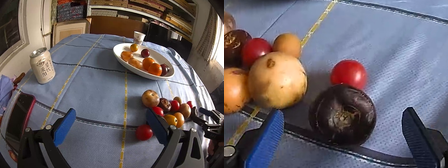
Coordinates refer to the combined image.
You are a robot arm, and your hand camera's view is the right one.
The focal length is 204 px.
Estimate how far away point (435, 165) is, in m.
0.066
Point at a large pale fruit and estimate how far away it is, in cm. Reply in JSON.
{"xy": [278, 81], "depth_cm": 13.4}
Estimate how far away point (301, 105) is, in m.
0.153
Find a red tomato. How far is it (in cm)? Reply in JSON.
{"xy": [349, 74], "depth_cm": 14.6}
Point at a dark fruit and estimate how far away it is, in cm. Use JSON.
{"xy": [342, 114], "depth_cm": 12.2}
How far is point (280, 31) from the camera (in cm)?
21.3
